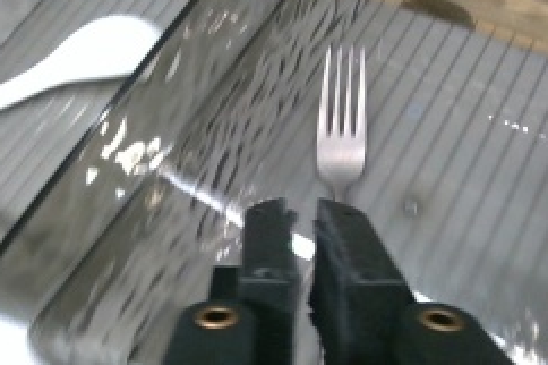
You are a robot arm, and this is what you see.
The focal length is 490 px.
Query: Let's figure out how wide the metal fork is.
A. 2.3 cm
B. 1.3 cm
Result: A
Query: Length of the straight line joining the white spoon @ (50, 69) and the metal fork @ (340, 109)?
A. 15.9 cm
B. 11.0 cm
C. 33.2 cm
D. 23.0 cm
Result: A
